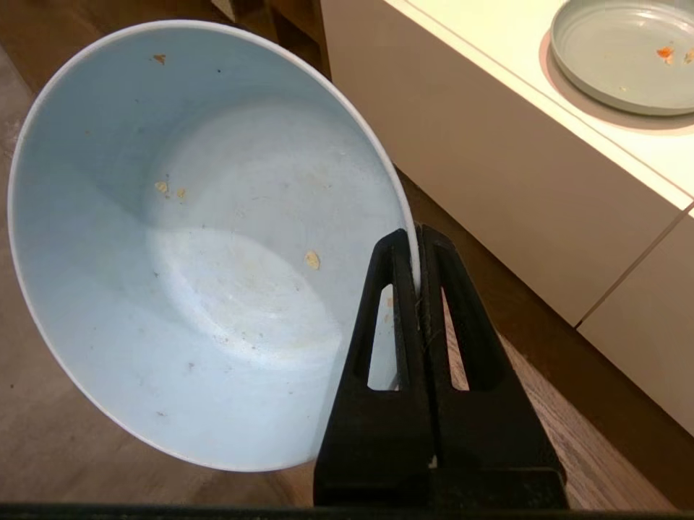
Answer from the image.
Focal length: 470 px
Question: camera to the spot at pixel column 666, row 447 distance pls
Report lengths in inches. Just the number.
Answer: 26.4

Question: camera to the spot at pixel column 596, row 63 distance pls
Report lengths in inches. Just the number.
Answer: 19.1

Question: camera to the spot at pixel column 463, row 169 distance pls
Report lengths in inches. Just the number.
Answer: 26.4

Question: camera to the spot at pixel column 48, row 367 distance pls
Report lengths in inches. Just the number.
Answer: 32.9

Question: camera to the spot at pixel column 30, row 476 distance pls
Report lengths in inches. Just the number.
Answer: 29.5

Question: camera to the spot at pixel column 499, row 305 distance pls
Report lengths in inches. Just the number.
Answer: 32.1

